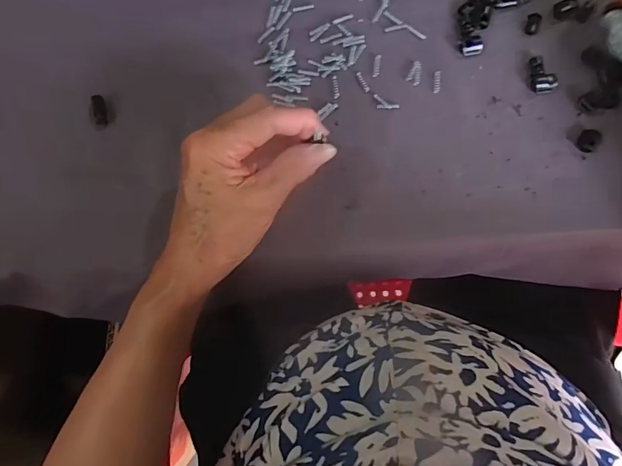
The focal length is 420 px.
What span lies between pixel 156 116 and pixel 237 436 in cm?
25.6

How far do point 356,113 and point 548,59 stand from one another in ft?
0.47

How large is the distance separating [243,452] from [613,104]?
37.4 centimetres

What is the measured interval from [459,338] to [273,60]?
253 millimetres

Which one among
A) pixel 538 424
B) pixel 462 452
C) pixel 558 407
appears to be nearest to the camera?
pixel 462 452

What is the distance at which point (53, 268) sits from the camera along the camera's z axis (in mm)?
306

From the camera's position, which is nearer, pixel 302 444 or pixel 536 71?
pixel 302 444

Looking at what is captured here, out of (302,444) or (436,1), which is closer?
(302,444)

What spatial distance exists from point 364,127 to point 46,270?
256 millimetres

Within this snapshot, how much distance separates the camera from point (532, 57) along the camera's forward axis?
1.030 ft

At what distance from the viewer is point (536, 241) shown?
0.32 meters

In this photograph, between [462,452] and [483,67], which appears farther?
[483,67]

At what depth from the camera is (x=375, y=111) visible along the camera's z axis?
0.31 m

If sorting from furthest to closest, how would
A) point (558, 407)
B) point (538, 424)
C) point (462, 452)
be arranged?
point (558, 407) → point (538, 424) → point (462, 452)

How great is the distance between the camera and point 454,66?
1.034ft

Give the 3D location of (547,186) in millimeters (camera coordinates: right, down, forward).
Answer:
(167, -33, 306)

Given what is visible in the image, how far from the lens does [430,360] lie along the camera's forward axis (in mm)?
300

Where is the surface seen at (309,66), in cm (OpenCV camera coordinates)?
(-0.1, -12.4, 31.5)

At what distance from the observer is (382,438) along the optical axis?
0.855 ft

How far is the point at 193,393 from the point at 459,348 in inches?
9.66

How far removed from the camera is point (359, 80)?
31.6 centimetres

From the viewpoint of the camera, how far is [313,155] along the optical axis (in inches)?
10.36

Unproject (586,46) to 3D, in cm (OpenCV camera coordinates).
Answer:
(19.8, -13.4, 31.2)
